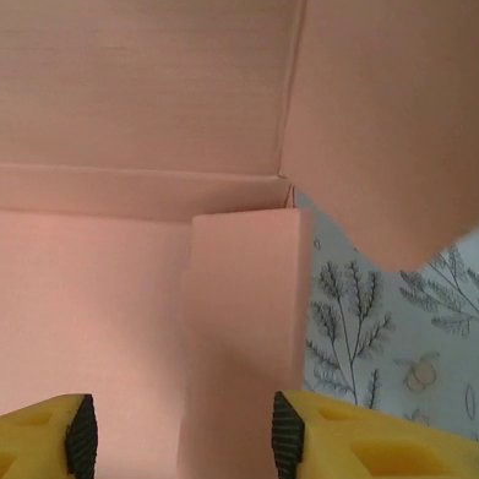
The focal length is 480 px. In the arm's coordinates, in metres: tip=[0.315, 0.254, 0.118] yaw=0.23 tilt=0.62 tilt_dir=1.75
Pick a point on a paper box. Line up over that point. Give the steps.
Paper box: at (47, 250)
Where the gripper would land: (176, 372)
Error right in the image ≈ -0.047 m
Error up in the image ≈ 0.044 m
Image right, in the arm's axes = (cos(yaw), sin(yaw)) = (cos(0.23), sin(0.23)) = (0.974, 0.228)
Image up, in the arm's axes = (-sin(yaw), cos(yaw)) = (-0.228, 0.974)
Move = error right × image right + error up × image up = -0.047 × (0.974, 0.228) + 0.044 × (-0.228, 0.974) = (-0.056, 0.032) m
Goal = tip + move = (0.315, 0.254) + (-0.056, 0.032) = (0.259, 0.286) m
Length of the move = √((-0.056)² + 0.032²) = 0.064 m
Lined up before the move (within 0.02 m)? 0.064 ≥ 0.02, so no
